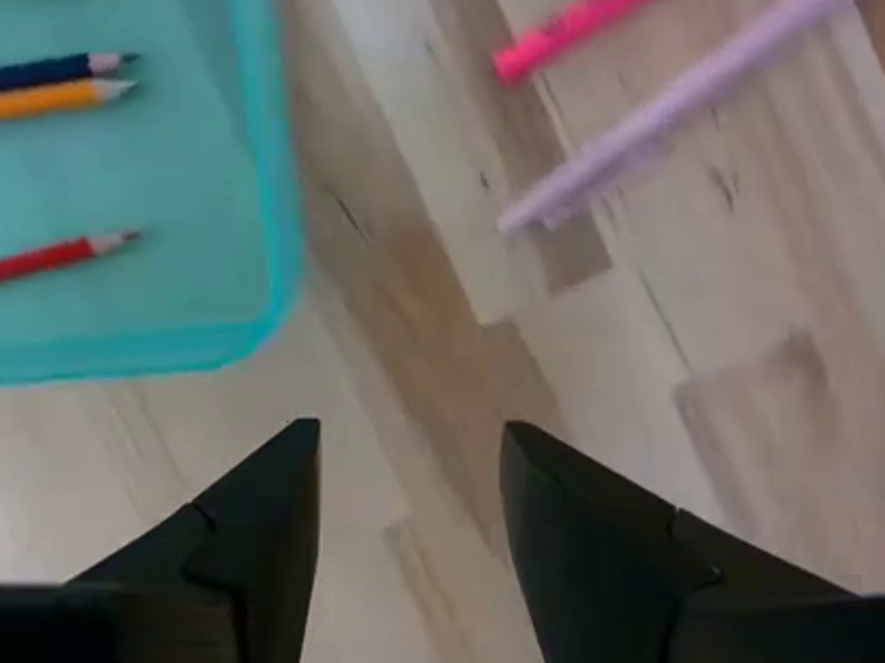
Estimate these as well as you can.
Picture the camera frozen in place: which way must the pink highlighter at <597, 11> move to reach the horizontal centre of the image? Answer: left
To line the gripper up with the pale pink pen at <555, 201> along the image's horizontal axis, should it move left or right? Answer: right
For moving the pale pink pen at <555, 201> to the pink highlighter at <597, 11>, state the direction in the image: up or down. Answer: up
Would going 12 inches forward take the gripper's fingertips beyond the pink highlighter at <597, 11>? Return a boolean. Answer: true
